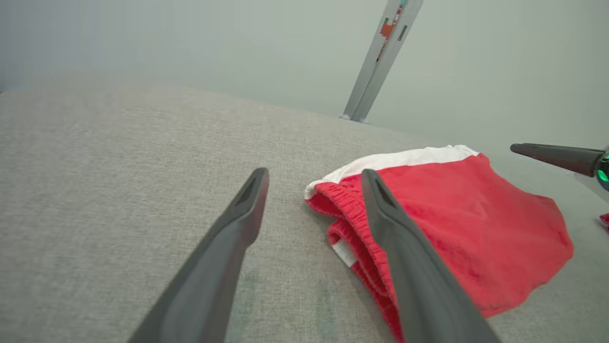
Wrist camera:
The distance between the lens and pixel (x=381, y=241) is 8 cm.
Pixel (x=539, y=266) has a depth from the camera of 20 cm.
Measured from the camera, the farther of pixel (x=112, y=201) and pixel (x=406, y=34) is pixel (x=406, y=34).
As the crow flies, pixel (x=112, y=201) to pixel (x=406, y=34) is 65 cm.
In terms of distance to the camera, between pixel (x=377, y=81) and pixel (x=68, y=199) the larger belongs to pixel (x=377, y=81).
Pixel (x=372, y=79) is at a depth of 63 cm.
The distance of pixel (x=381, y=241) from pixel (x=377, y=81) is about 63 cm.
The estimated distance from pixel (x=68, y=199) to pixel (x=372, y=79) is 64 cm.
